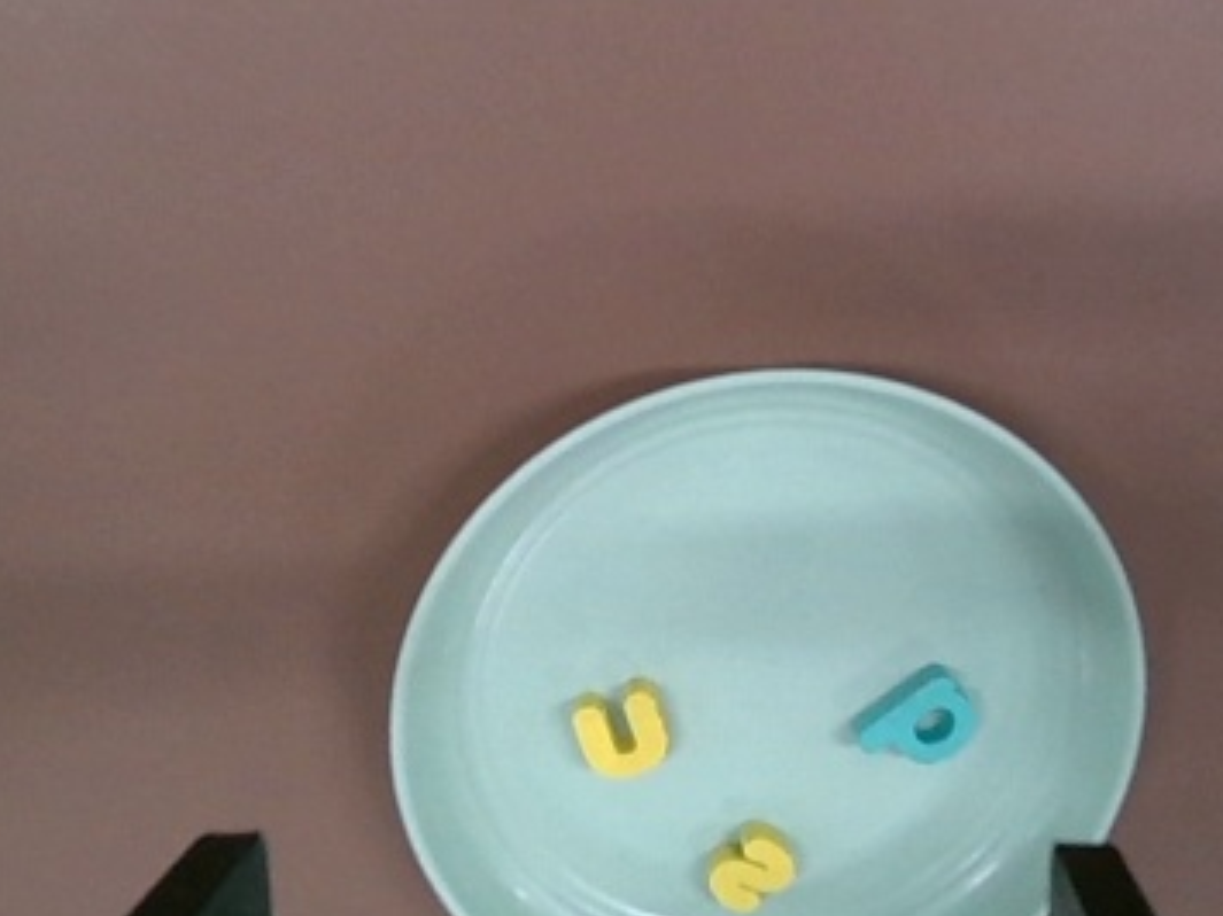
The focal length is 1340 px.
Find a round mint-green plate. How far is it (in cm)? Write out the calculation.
Location: (763, 545)
Edge pixels: (394, 709), (1142, 709)
Size in the image = 1142 − 394 = 748 px
Real size ≈ 19.5 cm
Distance from the camera = focal length × real size / size in the image = 1340 × 19.5 / 748 = 34.9 cm
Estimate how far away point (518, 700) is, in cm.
35.7
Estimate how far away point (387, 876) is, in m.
0.372
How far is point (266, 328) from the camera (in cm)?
32.8
